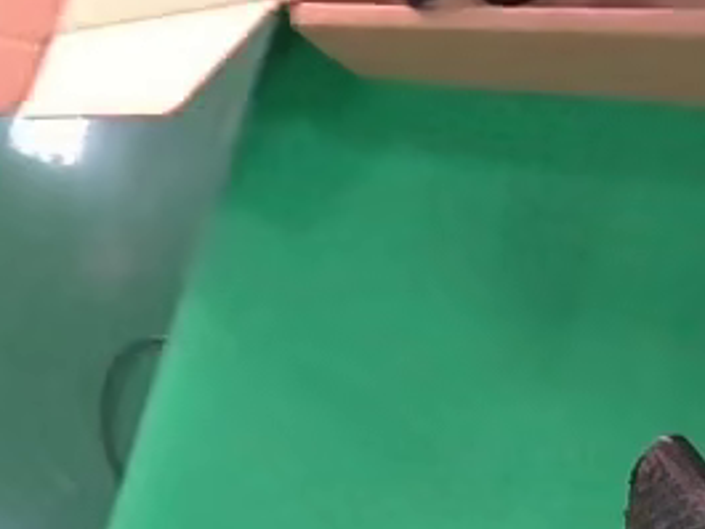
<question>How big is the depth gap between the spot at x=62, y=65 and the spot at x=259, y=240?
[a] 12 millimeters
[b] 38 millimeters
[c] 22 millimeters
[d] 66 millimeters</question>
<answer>d</answer>
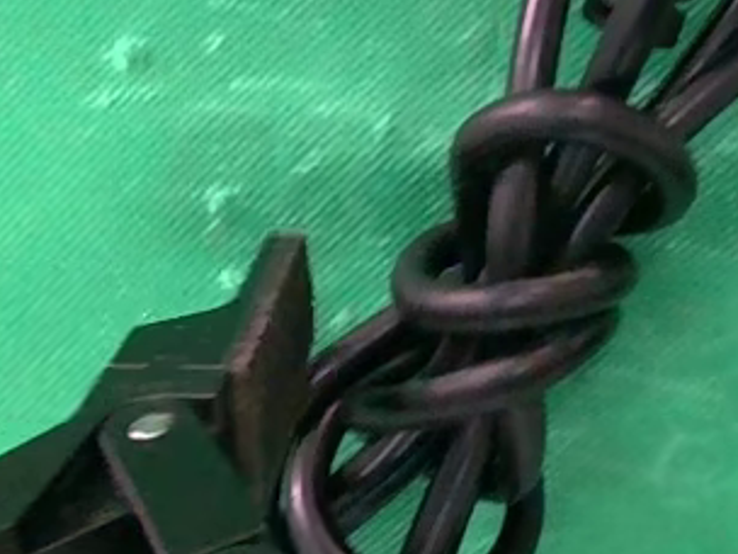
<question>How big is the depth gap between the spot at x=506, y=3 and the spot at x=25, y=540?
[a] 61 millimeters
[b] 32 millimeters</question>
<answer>a</answer>
